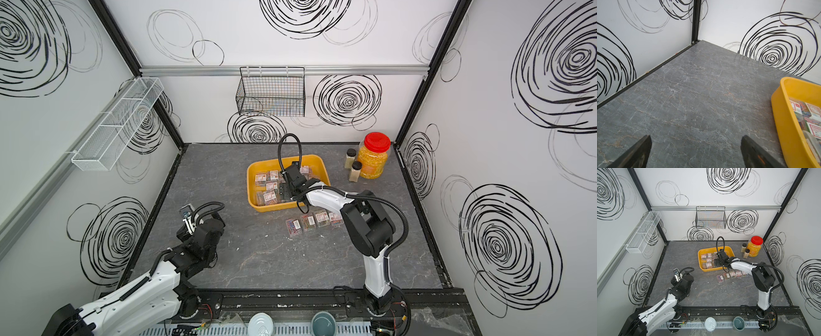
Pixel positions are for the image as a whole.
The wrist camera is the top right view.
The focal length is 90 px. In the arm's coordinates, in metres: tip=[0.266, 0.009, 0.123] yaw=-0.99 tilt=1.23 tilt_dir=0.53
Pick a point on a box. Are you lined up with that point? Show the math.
Box: pixel (780, 116)
Going straight down, the gripper lands at: (687, 158)
Error right in the picture ~ 0.219 m
Error up in the picture ~ 0.075 m
Picture right, in the arm's axes = (cos(yaw), sin(yaw)) = (cos(-0.99), sin(-0.99)) = (0.549, -0.836)
Picture up, in the arm's axes = (-sin(yaw), cos(yaw)) = (0.836, 0.549)
Move = error right * picture right + error up * picture up = 0.219 * (0.549, -0.836) + 0.075 * (0.836, 0.549) = (0.183, -0.142) m
Goal = tip + move = (0.266, 0.009) + (0.183, -0.142) = (0.449, -0.133) m
Length of the move = sqrt(0.183**2 + (-0.142)**2) = 0.232 m
Lined up (within 0.02 m)? 0.232 >= 0.02, so no
